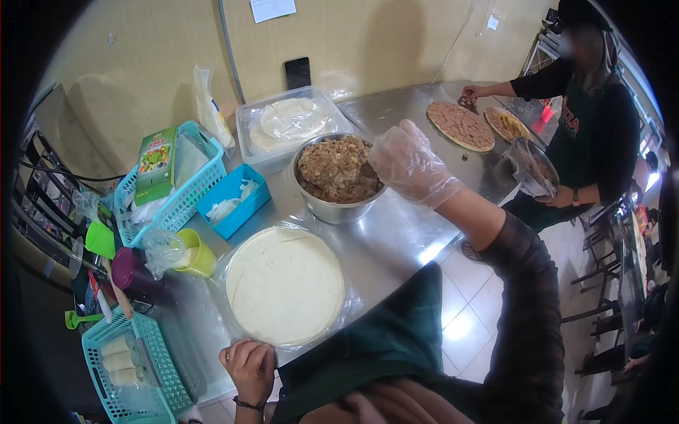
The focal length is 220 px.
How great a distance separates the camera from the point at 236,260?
0.367 metres

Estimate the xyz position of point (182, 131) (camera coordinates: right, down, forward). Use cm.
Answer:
(-42.1, -23.4, 41.5)

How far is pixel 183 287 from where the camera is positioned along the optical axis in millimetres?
337

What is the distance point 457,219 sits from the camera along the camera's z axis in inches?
9.42

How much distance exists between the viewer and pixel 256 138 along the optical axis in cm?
48.5

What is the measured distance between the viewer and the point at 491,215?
21.9 cm

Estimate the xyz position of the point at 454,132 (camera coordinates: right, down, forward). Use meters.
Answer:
(0.369, -0.294, 0.614)

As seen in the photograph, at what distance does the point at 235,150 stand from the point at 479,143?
2.493 ft

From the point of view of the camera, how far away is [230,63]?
395mm

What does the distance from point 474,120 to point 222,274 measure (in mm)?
937

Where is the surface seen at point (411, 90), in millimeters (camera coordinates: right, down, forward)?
(304, -585, 815)

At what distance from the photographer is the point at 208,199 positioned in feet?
1.325

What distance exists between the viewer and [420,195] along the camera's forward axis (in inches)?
9.89

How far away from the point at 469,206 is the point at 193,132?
23.42 inches

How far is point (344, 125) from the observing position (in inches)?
19.01
